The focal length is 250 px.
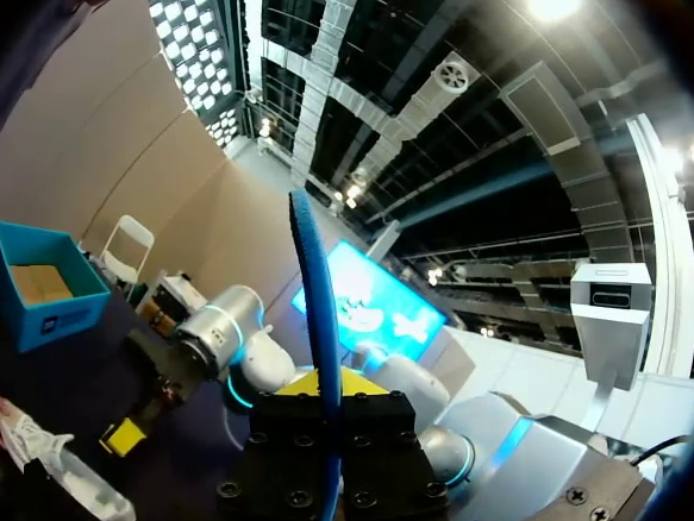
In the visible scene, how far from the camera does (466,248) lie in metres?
5.714

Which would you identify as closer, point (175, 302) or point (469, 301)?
point (175, 302)

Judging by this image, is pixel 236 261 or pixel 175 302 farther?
pixel 236 261

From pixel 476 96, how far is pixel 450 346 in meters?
3.566

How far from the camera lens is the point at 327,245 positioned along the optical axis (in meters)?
2.338

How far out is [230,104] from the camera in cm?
538.6

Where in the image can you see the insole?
[318,326]

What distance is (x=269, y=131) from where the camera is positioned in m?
6.463

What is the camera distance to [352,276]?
189.7cm

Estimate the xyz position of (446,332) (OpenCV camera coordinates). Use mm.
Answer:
(1022, 720, 2345)

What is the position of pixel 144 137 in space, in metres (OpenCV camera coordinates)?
(-1.784, -1.140, 1.501)

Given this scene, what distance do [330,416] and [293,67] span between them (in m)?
5.157

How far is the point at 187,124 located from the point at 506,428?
2.857 metres

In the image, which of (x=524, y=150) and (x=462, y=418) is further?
(x=524, y=150)

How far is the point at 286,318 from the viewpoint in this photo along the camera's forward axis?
7.029 feet

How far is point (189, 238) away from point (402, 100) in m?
3.775

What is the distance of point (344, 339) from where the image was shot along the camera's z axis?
1.816m

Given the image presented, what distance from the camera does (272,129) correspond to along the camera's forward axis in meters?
6.343
